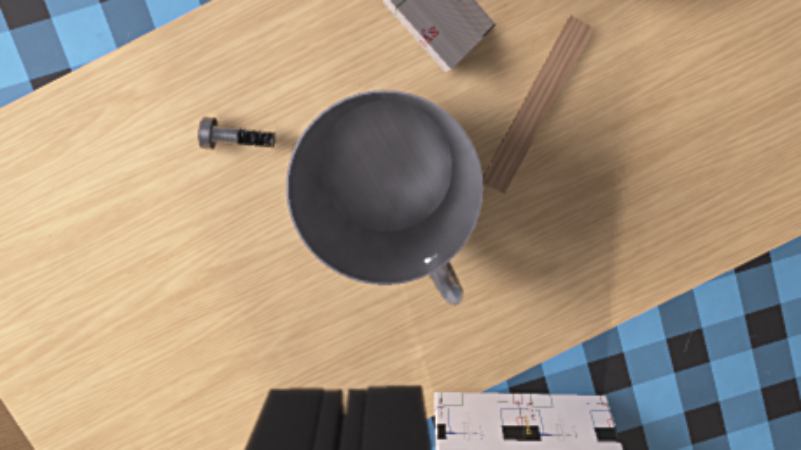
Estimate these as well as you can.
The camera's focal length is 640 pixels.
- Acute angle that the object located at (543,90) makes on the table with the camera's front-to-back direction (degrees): 32 deg
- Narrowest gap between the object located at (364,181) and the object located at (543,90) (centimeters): 1.8 centimeters
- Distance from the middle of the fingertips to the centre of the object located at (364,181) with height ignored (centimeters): 0.9 centimeters
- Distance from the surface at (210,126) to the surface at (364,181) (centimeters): 9.3 centimeters
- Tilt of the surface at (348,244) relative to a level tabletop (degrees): 88 deg
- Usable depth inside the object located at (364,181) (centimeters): 9.7 centimeters
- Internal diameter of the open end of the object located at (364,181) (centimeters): 8.6 centimeters
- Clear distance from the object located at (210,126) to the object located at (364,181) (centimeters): 2.7 centimeters
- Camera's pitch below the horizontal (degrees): 79 deg
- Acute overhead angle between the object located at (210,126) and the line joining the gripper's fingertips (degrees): 7 deg
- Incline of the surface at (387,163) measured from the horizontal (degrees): 0 deg
